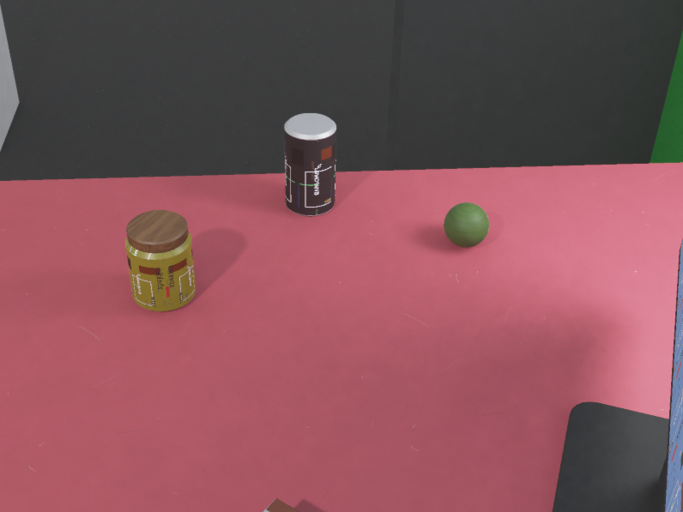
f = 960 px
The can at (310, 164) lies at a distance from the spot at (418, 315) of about 24.7 cm.
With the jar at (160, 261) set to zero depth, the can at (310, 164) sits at 16.0 cm.
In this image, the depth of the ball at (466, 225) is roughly 117.0 cm.
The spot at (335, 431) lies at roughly 94.9 cm from the camera.
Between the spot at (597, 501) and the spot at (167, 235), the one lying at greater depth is the spot at (167, 235).
